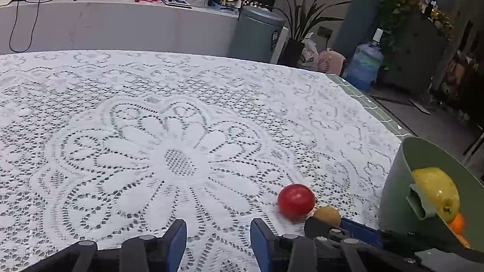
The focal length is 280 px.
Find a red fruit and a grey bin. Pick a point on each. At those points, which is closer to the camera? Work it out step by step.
Red fruit: at (295, 200), depth ≈ 22.3 cm
Grey bin: at (259, 26), depth ≈ 134.9 cm
Depths: 22.3 < 134.9
Answer: red fruit
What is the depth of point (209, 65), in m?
0.463
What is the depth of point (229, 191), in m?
0.243
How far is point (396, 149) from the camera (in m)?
0.422
